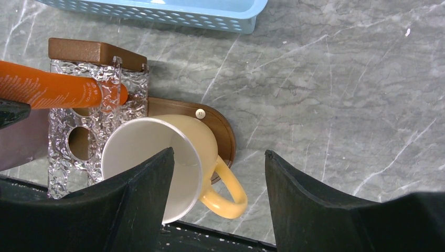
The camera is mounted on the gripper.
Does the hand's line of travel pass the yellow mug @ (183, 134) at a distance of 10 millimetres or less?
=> No
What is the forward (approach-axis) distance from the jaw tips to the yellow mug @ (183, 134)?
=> Close to 0.016 metres.
